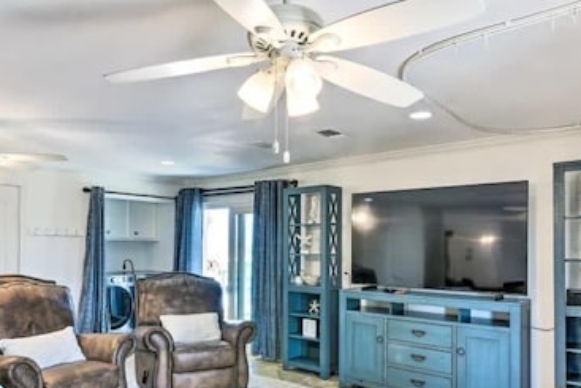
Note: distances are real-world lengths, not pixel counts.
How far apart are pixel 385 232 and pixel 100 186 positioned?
3.62m

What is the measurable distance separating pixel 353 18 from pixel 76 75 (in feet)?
6.08

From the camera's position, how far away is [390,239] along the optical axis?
4659mm

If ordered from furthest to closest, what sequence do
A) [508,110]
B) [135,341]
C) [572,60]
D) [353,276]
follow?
[353,276], [135,341], [508,110], [572,60]

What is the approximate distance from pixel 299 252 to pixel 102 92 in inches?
118

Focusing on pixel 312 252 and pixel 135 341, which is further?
pixel 312 252

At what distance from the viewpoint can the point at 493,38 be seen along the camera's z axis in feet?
7.44

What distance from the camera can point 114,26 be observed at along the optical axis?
214 centimetres

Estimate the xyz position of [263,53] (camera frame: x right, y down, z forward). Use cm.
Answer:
(-9, -49, 175)

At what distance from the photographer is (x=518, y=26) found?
213 cm

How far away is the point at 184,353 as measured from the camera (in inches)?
158

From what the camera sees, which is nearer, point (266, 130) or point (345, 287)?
point (266, 130)

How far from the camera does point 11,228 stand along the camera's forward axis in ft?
17.4

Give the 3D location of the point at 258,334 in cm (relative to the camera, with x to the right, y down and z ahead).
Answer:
(-37, 166, 559)

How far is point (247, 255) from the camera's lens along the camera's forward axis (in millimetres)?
6499

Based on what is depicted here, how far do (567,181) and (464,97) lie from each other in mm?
1380

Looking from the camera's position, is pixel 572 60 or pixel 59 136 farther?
pixel 59 136

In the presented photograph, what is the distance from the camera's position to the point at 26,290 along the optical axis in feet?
12.0

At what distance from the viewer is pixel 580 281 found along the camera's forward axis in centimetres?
375

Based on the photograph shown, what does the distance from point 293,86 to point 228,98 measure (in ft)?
4.77

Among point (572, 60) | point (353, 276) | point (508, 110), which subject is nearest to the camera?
point (572, 60)

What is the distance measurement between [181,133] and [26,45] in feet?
5.91

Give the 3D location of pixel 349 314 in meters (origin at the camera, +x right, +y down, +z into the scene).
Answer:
(0.56, 1.16, 4.56)
